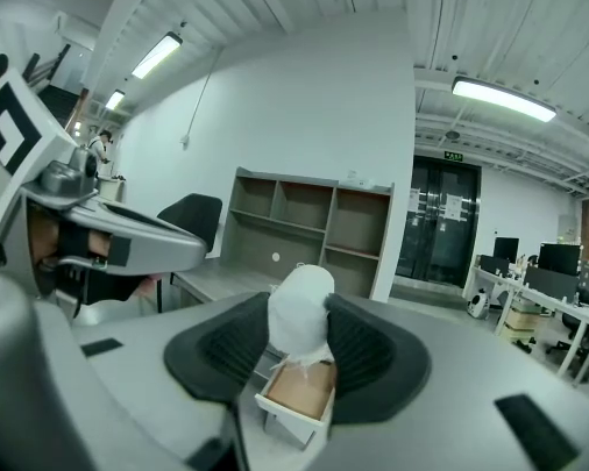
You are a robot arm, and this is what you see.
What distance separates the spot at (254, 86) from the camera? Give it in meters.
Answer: It's 1.106m away.
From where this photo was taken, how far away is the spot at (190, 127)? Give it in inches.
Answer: I'd say 57.9in.
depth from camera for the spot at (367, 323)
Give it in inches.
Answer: Around 2.8in.
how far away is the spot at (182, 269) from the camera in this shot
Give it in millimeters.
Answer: Roughly 121mm.
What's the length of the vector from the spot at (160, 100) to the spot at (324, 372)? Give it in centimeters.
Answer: It comes to 376.4cm.
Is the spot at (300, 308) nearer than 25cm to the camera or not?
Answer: yes
